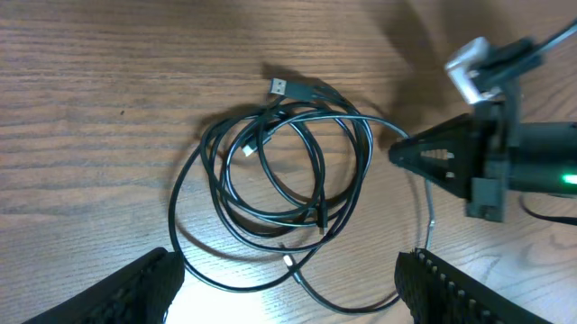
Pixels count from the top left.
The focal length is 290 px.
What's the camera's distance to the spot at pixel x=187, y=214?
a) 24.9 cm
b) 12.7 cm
a
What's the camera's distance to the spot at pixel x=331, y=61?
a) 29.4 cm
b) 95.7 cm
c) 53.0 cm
a
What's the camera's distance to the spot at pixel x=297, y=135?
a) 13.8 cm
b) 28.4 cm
b
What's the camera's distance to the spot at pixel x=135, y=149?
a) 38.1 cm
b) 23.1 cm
b
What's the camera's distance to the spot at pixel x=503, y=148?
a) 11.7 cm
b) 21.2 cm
b
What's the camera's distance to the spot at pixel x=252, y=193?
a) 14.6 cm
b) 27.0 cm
b
